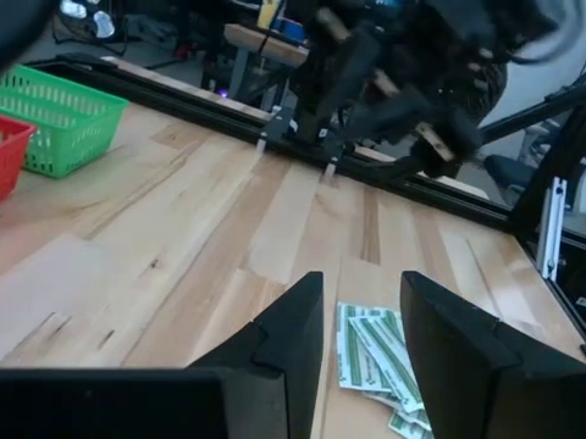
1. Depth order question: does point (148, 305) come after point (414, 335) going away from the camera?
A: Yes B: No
A
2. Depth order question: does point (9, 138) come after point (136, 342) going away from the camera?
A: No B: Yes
B
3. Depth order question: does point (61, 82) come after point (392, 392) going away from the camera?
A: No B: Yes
B
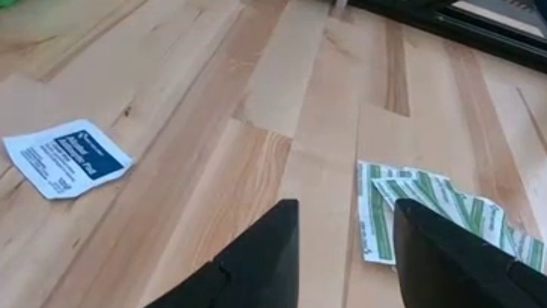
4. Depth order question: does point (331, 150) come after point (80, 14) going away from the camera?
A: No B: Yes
A
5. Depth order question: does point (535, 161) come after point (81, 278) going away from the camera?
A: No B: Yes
B
